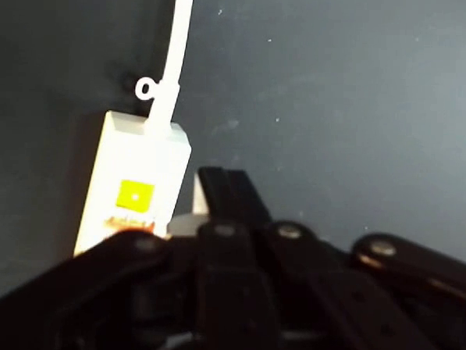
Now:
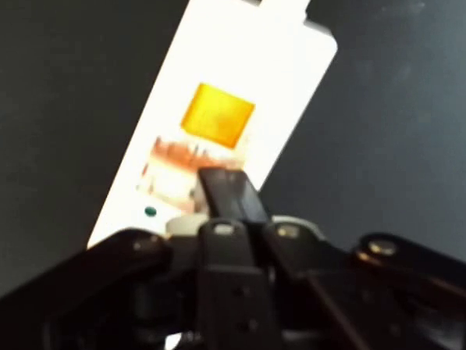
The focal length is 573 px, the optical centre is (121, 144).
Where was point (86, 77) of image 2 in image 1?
[41, 199]
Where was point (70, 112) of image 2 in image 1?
[34, 222]
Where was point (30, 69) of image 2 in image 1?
[1, 202]
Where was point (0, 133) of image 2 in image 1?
out of view
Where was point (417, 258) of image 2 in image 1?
on the gripper
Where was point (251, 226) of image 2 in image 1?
on the gripper
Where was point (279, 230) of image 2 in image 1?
on the gripper
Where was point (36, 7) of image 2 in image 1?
out of view
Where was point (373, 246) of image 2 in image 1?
on the gripper
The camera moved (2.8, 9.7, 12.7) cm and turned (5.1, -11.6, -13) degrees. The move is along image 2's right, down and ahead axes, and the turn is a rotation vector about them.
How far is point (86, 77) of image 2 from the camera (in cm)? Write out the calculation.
Same point in image 1: (41, 199)
Lens distortion: small
With the camera's turn undone = (41, 199) rotated by (-5.1, 11.6, 13) degrees = (140, 244)
Shift in y = 244 - 77 = 167 px
Pixels from centre = 244 - 144 = 100 px
Depth = (focal length * move down - pixels from centre * move ahead) / shift = (573 * 9.7 - 100 * 12.7) / 167 = (5558.1 - 1270) / 167 = 4288.1 / 167 = 25.7 cm
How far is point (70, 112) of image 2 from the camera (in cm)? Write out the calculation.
Same point in image 1: (34, 222)
Lens distortion: small
With the camera's turn undone = (34, 222) rotated by (-5.1, 11.6, 13) degrees = (128, 264)
Shift in y = 264 - 112 = 152 px
Pixels from centre = 264 - 144 = 120 px
Depth = (focal length * move down - pixels from centre * move ahead) / shift = (573 * 9.7 - 120 * 12.7) / 152 = (5558.1 - 1524) / 152 = 4034.1 / 152 = 26.5 cm
